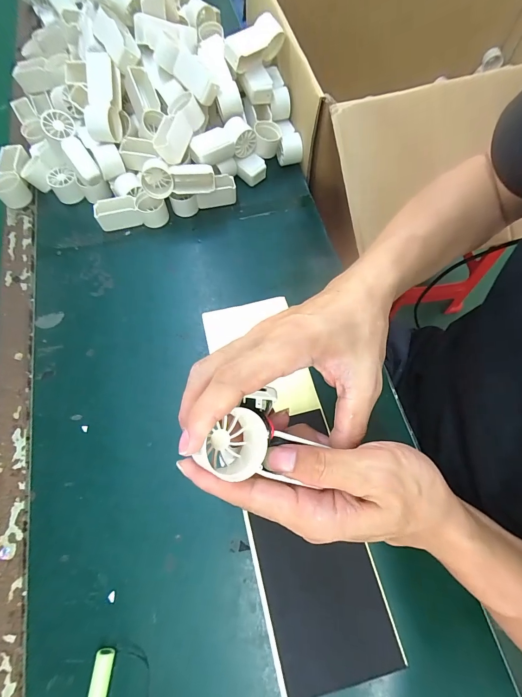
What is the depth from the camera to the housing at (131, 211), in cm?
44.1
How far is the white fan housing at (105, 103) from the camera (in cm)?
40.8
